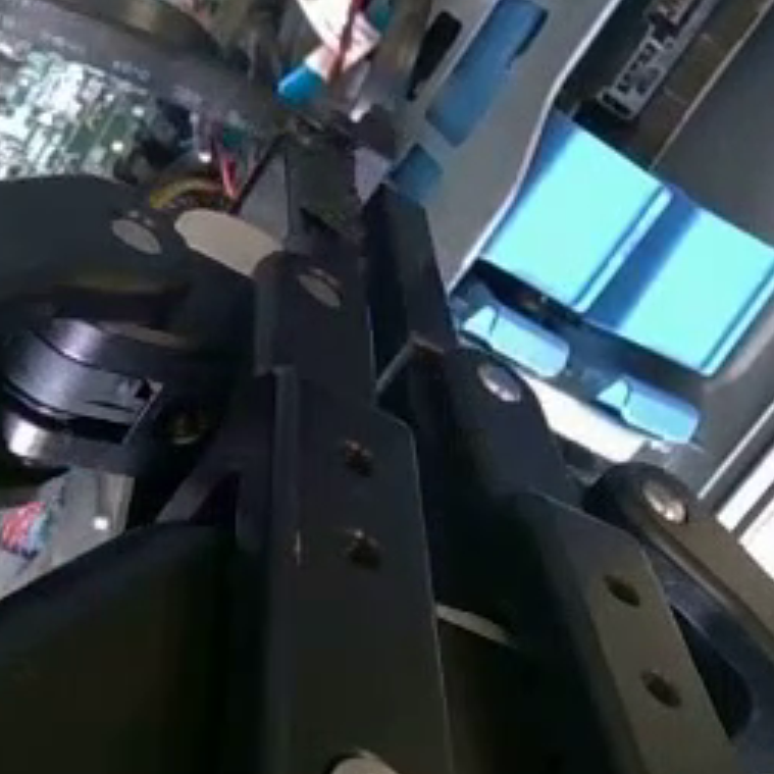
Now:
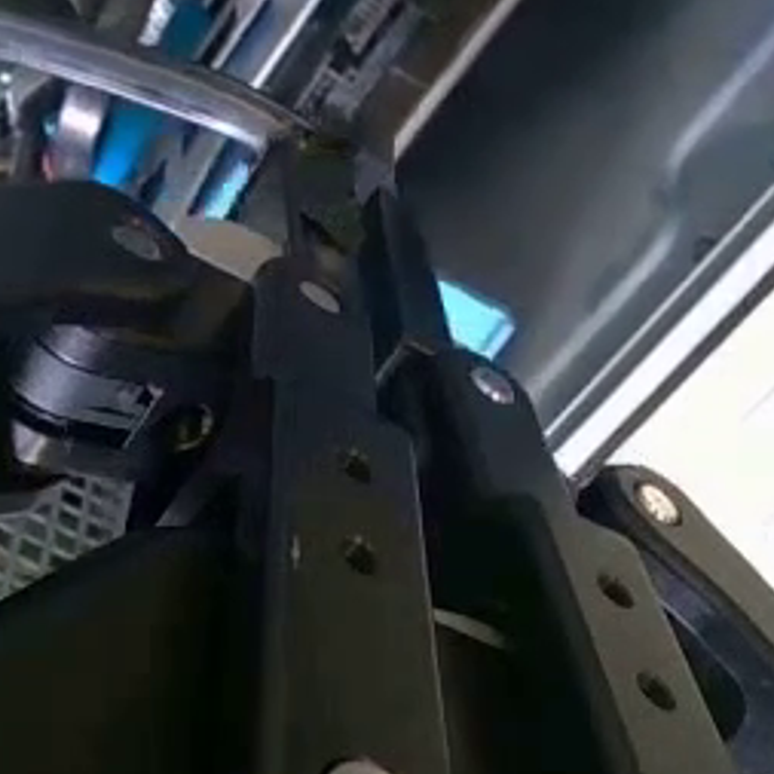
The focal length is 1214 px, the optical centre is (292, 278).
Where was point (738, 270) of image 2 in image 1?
out of view
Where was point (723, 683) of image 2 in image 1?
on the gripper
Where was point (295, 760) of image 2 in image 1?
on the gripper
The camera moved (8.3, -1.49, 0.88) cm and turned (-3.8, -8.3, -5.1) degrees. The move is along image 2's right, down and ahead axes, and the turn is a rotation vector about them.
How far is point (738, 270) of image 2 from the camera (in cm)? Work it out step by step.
Same point in image 1: out of view, so can't triangulate
Depth ≈ 17.3 cm
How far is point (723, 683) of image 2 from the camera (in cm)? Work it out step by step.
Same point in image 1: it moves with the camera, so can't triangulate
Depth ≈ 10.2 cm
